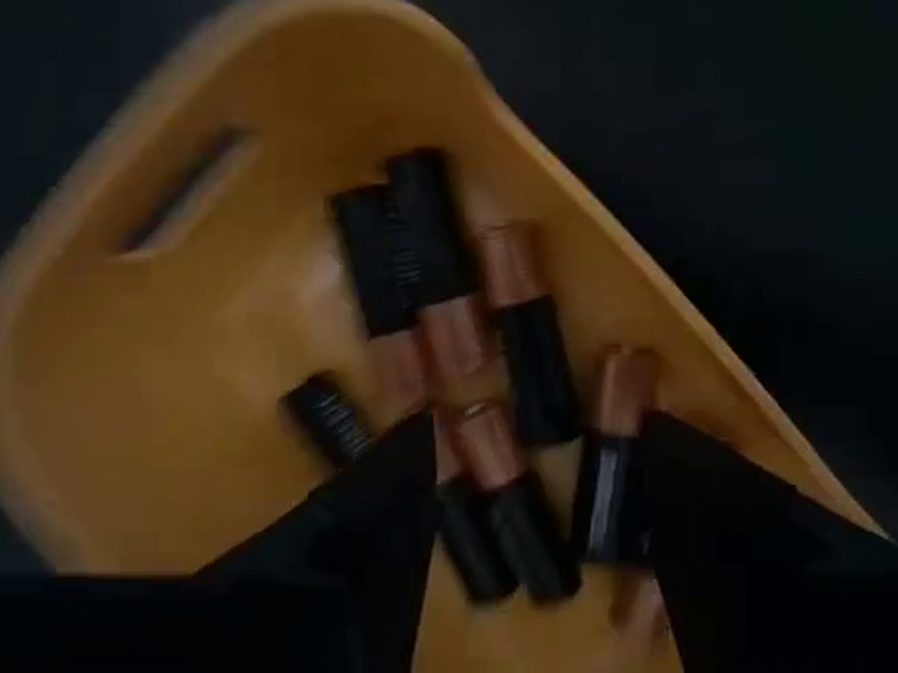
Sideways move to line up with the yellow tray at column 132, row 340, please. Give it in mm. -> left: 78 mm
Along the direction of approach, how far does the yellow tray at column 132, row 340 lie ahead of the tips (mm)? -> about 20 mm
